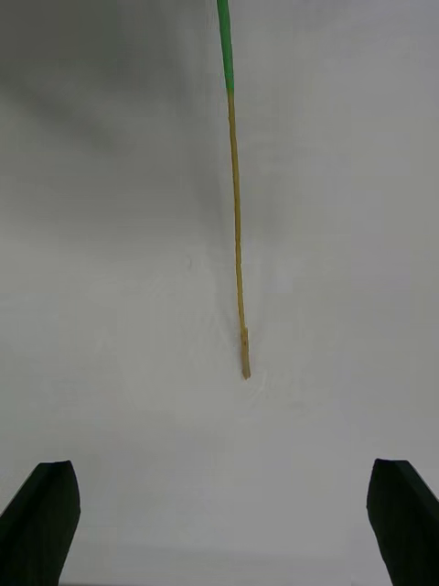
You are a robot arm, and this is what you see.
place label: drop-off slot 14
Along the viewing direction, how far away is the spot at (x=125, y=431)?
22cm or so.
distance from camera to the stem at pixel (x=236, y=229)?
It's about 19cm away.
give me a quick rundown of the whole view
A thin stick-like piece, green at the top and golden brown below, runs down from the top edge against a plain grey surface. Two dark gripper tips show in the bottom corners, open with nothing between them. A soft shadow darkens the upper left.
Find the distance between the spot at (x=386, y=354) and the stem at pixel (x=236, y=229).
Best guess: 13cm.
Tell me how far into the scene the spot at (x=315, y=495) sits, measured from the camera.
Its depth is about 26cm.
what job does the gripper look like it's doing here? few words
Probably picking up a thin stem
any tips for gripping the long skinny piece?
Close gently around it with light force, since something that thin could bend or snap.
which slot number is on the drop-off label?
The drop-off label says slot 14.
